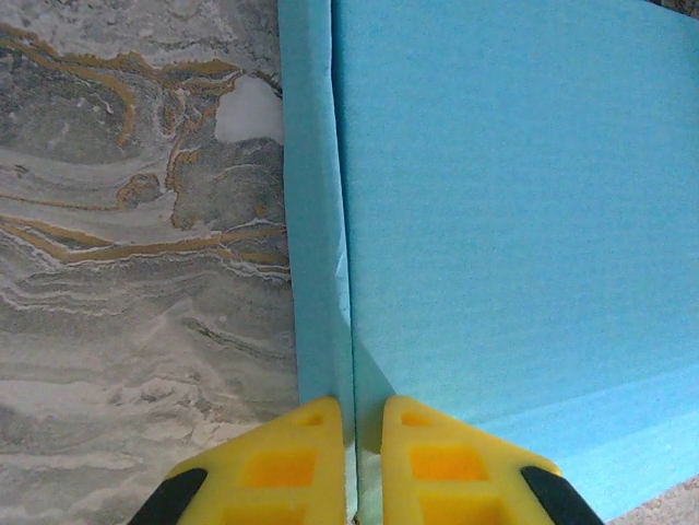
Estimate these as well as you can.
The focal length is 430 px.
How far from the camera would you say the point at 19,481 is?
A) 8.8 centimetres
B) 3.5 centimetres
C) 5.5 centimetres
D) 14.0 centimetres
A

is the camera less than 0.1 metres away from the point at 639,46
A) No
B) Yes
A

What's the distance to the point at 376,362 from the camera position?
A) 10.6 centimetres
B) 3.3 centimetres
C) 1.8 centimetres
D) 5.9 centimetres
A

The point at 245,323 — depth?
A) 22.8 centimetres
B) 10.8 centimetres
B

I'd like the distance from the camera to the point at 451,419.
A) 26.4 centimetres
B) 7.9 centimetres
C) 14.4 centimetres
B

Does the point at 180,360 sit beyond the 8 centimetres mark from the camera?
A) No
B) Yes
B

